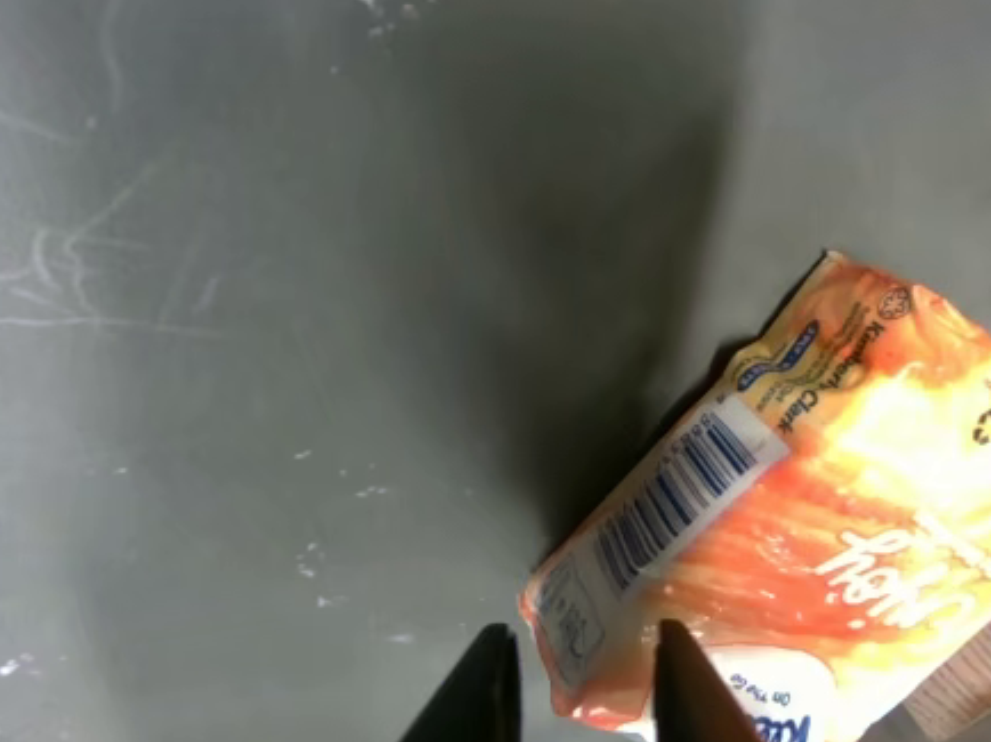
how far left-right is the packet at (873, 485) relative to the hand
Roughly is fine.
For the packet at (873, 485): 35mm right.
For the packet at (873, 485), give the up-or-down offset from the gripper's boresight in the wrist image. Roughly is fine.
24mm up in the wrist view.
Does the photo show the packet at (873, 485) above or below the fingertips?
In the photo, the packet at (873, 485) is above the fingertips.
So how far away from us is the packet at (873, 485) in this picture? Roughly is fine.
88mm from the camera.
